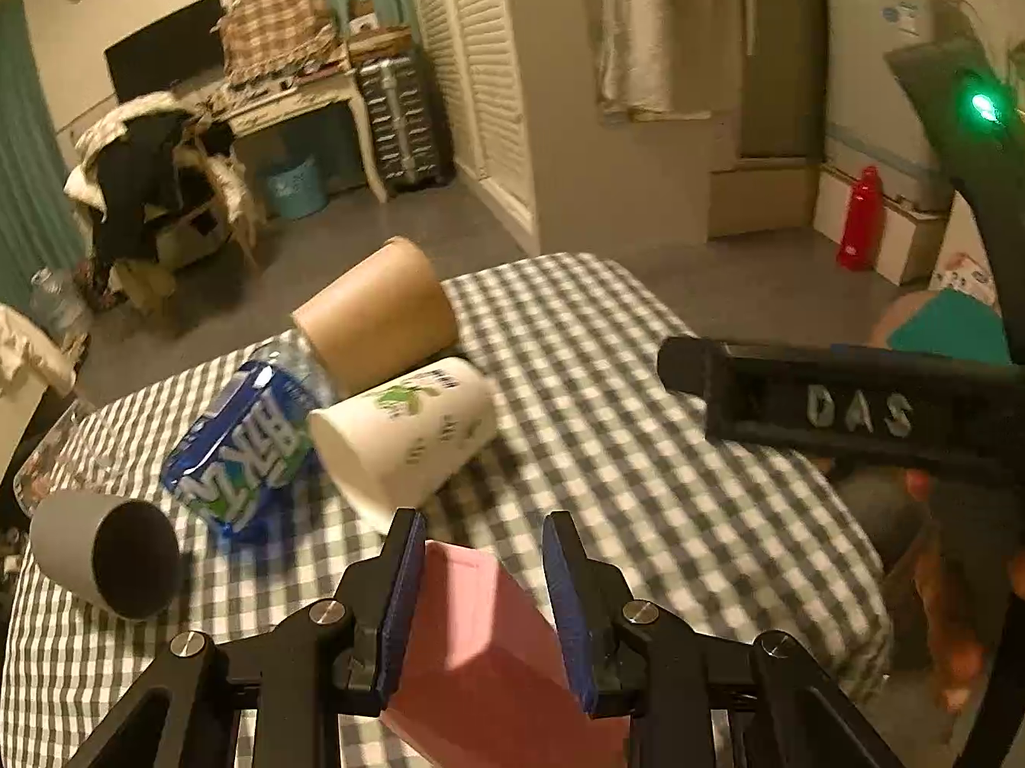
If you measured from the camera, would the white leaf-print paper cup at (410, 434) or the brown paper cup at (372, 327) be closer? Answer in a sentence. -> Between the white leaf-print paper cup at (410, 434) and the brown paper cup at (372, 327), the one that comes first in depth is the white leaf-print paper cup.
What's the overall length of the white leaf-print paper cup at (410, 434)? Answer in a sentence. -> The estimate for the length of the white leaf-print paper cup at (410, 434) is 10.1 cm.
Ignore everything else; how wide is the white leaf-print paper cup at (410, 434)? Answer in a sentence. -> The width of the white leaf-print paper cup at (410, 434) is 5.6 cm.
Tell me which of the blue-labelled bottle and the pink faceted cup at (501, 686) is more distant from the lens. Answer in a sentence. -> Of the blue-labelled bottle and the pink faceted cup at (501, 686), the more remote from the camera is the blue-labelled bottle.
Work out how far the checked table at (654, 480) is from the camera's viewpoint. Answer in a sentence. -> In this image, the depth of the checked table is roughly 23.4 cm.
